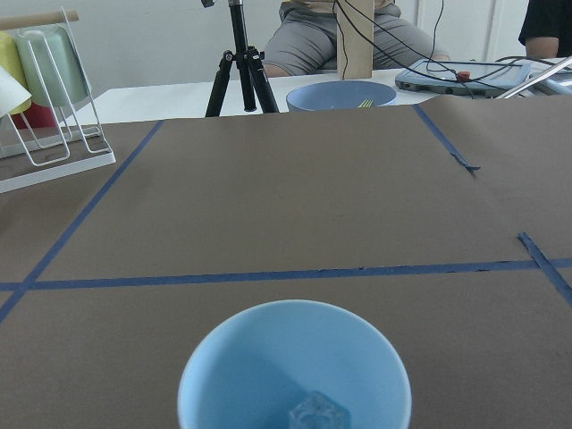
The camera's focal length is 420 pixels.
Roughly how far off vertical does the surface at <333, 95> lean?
Approx. 38°
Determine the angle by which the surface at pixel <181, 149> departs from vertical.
Approx. 90°
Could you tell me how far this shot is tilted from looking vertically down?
Approx. 58°
